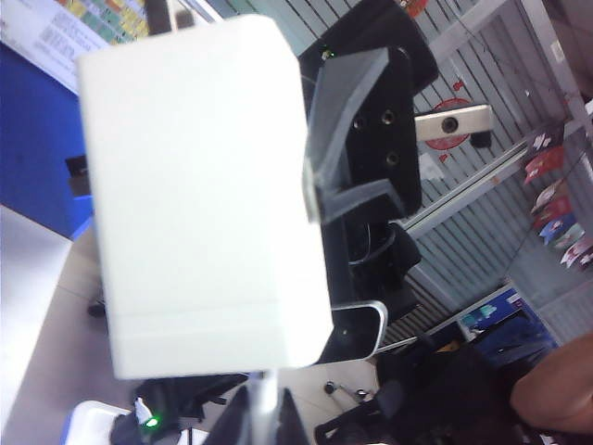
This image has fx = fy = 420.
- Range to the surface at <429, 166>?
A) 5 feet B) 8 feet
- B) 8 feet
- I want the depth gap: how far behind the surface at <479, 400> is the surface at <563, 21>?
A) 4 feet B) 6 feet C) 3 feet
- A) 4 feet
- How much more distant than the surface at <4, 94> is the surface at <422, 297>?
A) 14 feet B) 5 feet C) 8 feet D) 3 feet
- C) 8 feet
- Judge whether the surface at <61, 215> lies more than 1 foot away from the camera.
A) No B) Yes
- B) Yes
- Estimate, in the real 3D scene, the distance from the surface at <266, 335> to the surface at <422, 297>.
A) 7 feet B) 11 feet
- B) 11 feet
